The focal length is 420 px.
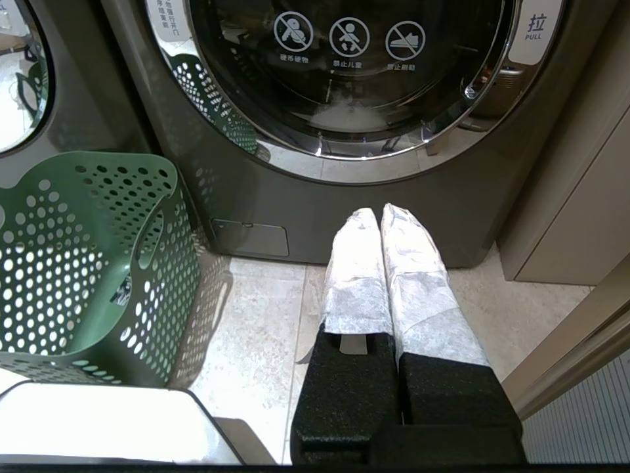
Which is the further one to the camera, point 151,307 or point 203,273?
point 203,273

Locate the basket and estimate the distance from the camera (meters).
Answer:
[74, 263], 0.883 meters

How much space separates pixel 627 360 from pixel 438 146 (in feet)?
1.290

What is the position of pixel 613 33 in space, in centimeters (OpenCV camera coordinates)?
(40.5, -27.5, 54.1)

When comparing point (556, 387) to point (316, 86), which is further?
point (316, 86)

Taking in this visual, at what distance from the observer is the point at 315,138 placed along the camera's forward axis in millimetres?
697

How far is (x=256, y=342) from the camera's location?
89.5cm

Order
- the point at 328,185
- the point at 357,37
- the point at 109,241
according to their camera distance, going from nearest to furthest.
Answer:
the point at 357,37, the point at 328,185, the point at 109,241

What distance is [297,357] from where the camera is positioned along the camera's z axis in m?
0.875

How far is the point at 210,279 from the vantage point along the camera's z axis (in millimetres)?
986

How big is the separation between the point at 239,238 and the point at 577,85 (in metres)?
0.698

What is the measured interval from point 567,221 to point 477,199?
181 millimetres

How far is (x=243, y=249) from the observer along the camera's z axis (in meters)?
0.985

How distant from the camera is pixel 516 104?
1.961 feet

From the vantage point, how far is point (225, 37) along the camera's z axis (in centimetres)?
58.0

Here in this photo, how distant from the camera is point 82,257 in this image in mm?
904

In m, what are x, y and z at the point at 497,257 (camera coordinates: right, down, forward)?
(0.443, 0.050, 0.995)

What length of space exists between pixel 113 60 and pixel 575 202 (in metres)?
0.816
